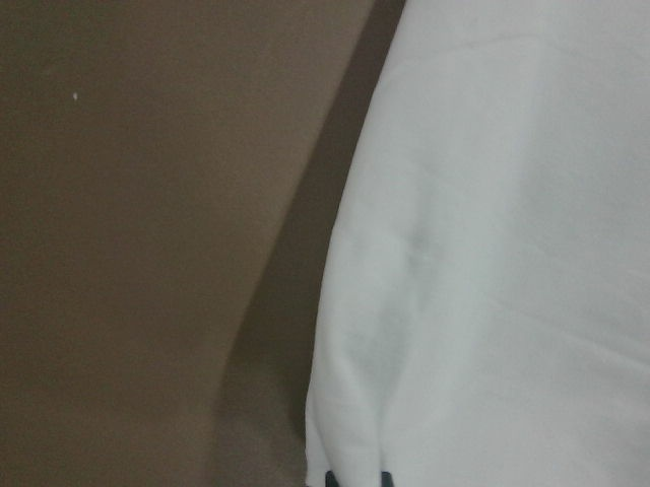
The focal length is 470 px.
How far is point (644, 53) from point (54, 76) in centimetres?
23.0

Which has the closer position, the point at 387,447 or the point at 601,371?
the point at 387,447

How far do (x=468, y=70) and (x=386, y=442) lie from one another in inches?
5.74

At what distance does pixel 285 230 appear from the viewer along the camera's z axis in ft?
0.566

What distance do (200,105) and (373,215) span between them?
0.072m

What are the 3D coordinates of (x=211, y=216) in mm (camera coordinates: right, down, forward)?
(-40, -10, 166)

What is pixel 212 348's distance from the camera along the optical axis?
16.8 centimetres

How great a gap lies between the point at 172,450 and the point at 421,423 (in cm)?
9.2

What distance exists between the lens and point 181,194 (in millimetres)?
164

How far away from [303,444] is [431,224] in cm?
9.6

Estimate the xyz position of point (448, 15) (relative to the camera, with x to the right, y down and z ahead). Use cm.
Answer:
(4.7, -8.8, 18.0)

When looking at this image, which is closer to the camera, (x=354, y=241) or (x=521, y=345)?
(x=354, y=241)

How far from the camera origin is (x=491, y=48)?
185 mm

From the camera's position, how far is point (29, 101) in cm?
15.2

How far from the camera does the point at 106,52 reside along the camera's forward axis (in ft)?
0.513

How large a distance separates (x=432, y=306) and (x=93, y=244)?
0.402 feet

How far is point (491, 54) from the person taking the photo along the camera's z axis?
0.607 ft

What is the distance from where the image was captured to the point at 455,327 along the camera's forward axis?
0.608 ft

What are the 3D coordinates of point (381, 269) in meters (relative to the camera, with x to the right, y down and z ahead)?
(0.020, 0.008, 0.172)

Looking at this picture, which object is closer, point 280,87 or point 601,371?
point 280,87

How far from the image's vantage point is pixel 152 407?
164 millimetres
